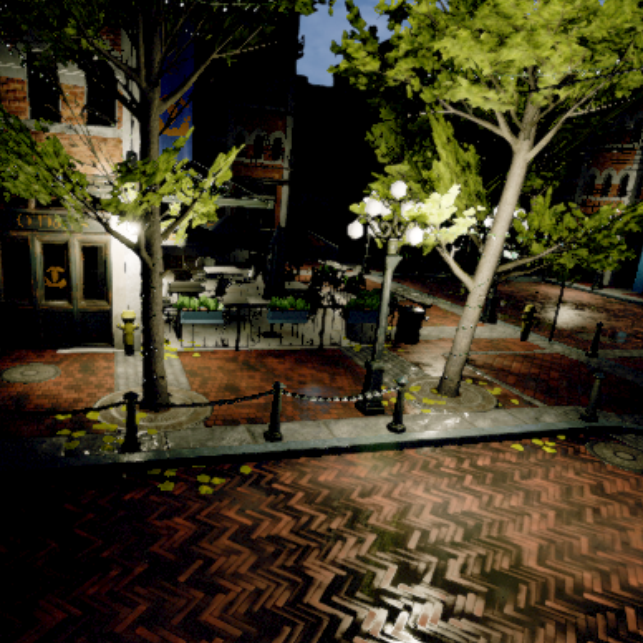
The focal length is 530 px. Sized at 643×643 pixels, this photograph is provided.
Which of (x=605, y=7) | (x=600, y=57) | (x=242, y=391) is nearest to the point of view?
(x=605, y=7)

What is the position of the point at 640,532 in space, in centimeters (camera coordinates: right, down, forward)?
(377, 256, 655)

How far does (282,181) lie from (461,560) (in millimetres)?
24620

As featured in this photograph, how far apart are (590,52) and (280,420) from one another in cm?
633

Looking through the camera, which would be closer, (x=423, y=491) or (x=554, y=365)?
(x=423, y=491)

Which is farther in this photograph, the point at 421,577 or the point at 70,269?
the point at 70,269

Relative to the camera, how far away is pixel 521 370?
12.3 meters

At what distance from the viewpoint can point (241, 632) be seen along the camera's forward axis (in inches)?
169

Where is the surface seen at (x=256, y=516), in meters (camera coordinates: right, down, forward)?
(-0.78, 2.26, 5.94)

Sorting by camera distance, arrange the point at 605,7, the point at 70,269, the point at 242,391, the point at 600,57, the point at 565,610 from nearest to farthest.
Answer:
the point at 565,610
the point at 605,7
the point at 600,57
the point at 242,391
the point at 70,269

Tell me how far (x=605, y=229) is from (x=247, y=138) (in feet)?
69.4

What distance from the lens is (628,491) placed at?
7.54 m

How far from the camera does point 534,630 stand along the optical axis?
4.78 metres

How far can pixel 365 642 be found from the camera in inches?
172

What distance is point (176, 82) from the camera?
1011cm

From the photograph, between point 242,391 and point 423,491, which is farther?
point 242,391

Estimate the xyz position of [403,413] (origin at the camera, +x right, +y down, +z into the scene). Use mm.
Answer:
(1351, 1603, 9113)

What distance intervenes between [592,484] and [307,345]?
649 cm

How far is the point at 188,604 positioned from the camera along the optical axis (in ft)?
14.8

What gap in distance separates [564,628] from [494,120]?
7.54 meters

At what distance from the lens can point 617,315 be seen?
823 inches

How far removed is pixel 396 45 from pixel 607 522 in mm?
6595

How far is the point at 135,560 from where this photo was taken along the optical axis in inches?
196
